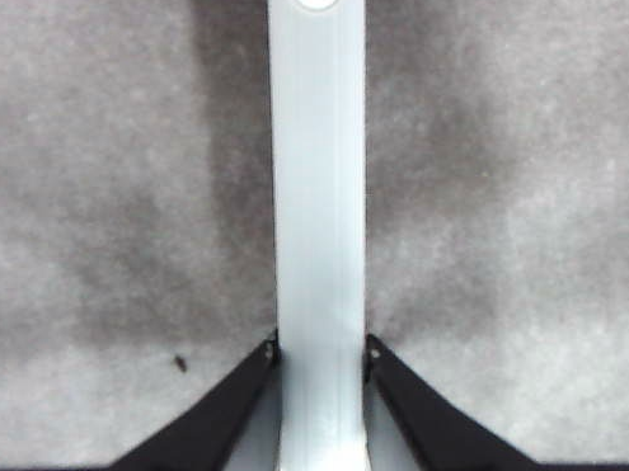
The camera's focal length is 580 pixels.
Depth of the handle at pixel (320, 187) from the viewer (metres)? 0.11 metres
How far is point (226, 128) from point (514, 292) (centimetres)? 8 centimetres
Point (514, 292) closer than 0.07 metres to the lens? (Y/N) N
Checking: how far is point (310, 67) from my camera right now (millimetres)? 106 millimetres
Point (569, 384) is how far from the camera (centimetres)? 14 centimetres
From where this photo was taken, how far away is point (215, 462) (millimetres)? 80 millimetres
